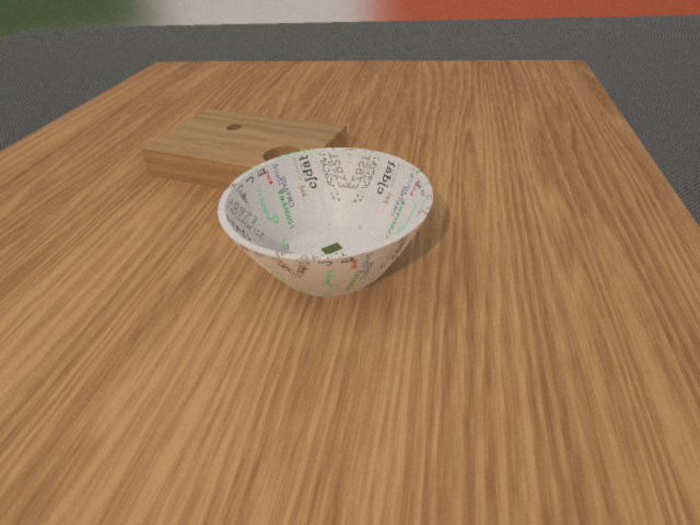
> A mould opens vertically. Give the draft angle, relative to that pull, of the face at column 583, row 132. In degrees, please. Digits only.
90
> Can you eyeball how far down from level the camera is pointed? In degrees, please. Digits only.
39
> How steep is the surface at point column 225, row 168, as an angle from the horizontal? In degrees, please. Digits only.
90
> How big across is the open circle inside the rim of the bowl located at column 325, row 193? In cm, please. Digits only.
12.7
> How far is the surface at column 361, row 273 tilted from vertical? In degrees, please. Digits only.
29
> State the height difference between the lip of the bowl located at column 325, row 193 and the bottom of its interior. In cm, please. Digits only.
5.0
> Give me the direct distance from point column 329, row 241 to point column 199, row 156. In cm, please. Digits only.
15.6
